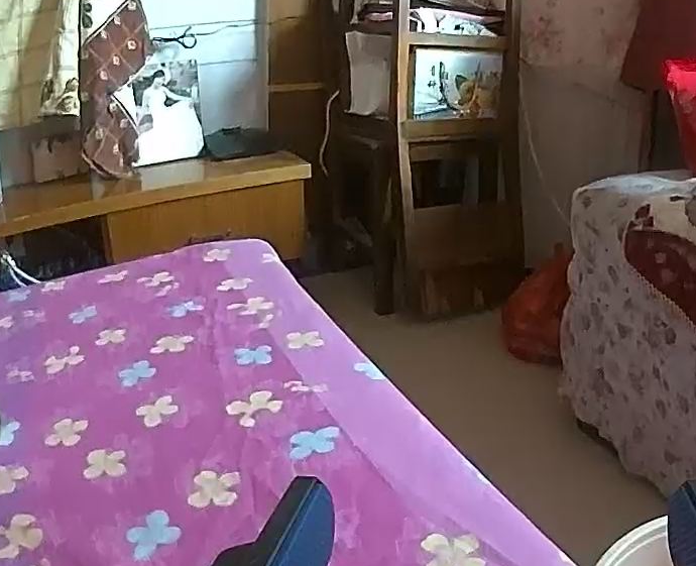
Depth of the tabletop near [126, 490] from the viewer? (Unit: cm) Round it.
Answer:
~41 cm.
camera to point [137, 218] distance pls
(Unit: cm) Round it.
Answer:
~148 cm.
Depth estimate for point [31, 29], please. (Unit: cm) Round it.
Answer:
~138 cm.
